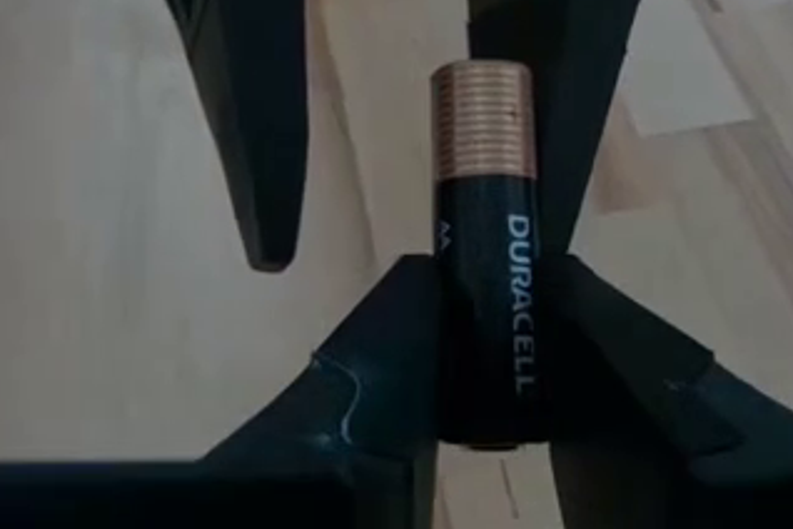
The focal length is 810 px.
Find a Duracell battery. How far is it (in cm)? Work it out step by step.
Location: (487, 263)
Endpoints: (484, 60), (495, 447)
Span in the image = sqrt((495 - 484)^2 + (447 - 60)^2) = 387 px
Physical span: about 4.8 cm
Depth = focal length * physical span / span in the image = 810 * 4.8 / 387 = 10.0 cm
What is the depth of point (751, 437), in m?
0.060
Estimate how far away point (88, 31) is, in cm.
29.6
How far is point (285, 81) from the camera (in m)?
0.096
